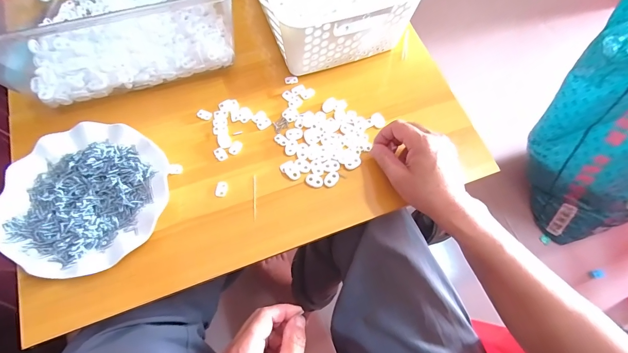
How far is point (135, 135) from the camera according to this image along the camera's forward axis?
0.401 metres

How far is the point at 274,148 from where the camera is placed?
1.392 feet

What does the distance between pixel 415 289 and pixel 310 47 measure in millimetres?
349

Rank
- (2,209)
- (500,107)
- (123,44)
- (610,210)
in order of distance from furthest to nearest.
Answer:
(500,107) > (610,210) > (123,44) > (2,209)

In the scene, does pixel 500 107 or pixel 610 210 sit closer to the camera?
pixel 610 210

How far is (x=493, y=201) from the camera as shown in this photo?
95.0 centimetres

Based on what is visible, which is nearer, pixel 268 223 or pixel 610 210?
pixel 268 223

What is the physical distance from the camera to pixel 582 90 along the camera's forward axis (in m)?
0.580

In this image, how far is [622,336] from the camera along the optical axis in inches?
11.47

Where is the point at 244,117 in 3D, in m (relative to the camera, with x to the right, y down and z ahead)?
(-0.097, -0.082, 0.438)

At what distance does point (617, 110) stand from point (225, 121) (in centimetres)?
71.5

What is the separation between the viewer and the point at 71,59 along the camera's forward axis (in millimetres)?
421

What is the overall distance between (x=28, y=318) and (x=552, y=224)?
1111 millimetres

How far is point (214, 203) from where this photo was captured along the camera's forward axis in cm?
39.3

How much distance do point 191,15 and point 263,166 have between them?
27.1 centimetres

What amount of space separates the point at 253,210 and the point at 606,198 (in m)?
0.836

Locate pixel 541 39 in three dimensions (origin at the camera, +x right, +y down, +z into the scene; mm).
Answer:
(912, -549, 1265)

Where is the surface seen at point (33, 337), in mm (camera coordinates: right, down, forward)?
(-293, 168, 329)

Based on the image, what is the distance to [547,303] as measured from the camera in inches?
11.82

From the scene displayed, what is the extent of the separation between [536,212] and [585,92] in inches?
17.73

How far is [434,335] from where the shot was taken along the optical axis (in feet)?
1.332

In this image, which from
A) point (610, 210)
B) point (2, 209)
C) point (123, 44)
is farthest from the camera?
point (610, 210)

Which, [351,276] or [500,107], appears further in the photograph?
[500,107]
